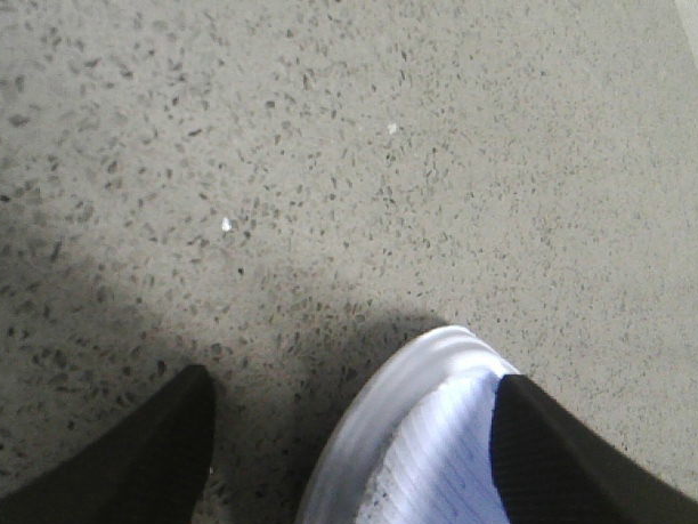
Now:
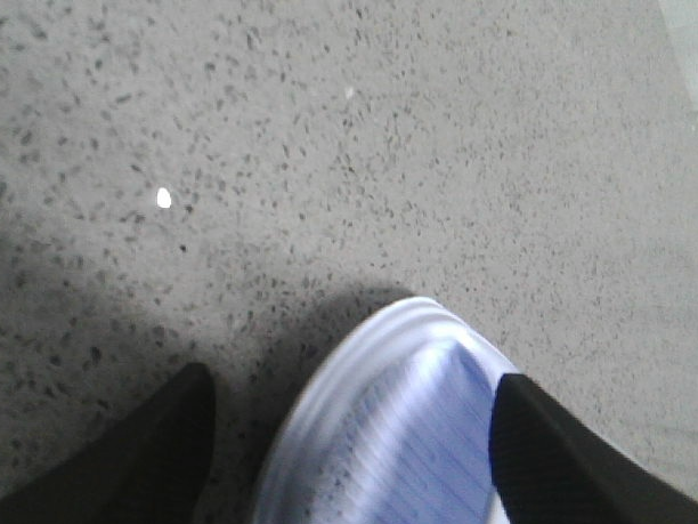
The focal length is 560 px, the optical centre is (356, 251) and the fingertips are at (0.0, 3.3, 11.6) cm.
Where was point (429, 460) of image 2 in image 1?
[459, 487]
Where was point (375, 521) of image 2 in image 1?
out of view
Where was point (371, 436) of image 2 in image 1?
[407, 460]
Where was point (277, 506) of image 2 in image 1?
[324, 520]
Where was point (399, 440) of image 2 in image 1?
[433, 465]
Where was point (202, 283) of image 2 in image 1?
[256, 304]
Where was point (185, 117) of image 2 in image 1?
[247, 150]
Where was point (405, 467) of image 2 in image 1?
[437, 493]
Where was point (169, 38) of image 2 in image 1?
[236, 78]
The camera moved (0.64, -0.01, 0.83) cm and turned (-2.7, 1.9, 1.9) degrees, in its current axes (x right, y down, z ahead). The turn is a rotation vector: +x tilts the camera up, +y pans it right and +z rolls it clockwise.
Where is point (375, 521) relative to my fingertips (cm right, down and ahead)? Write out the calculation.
Same point in image 1: out of view, so can't triangulate
Estimated depth ~ 13.8 cm
Right of the camera = (x - centre x) * depth / focal length = (375 - 356) * 13.8 / 560 = 0.5 cm
Down from the camera = (y - centre y) * depth / focal length = (521 - 251) * 13.8 / 560 = 6.7 cm
From the fingertips = (right, down, depth) - fingertips = (0.5, 6.7, 13.8) - (0.0, 3.3, 11.6) = (0.5, 3.4, 2.2) cm
If I closed now, would that point be between the fingertips? no
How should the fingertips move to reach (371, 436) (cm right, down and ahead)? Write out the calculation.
Same point in image 1: (407, 460)
Lens distortion: small
Corrected for the turn = (407, 460) rotated by (2.7, -1.9, -1.9) degrees = (394, 428)
Disparity in x = 394 - 371 = 23 px
Pixels from centre = 394 - 356 = 38 px
Depth = (focal length * move right - pixels from centre * move ahead) / disparity = (560 * 0.64 - 38 * 0.83) / 23 = (358.4 - 31.54) / 23 = 326.86 / 23 = 14.2 cm
Right of the camera = (x - centre x) * depth / focal length = (371 - 356) * 14.2 / 560 = 0.4 cm
Down from the camera = (y - centre y) * depth / focal length = (436 - 251) * 14.2 / 560 = 4.7 cm
From the fingertips = (right, down, depth) - fingertips = (0.4, 4.7, 14.2) - (0.0, 3.3, 11.6) = (0.4, 1.4, 2.6) cm
If I closed now, would that point be between the fingertips? no
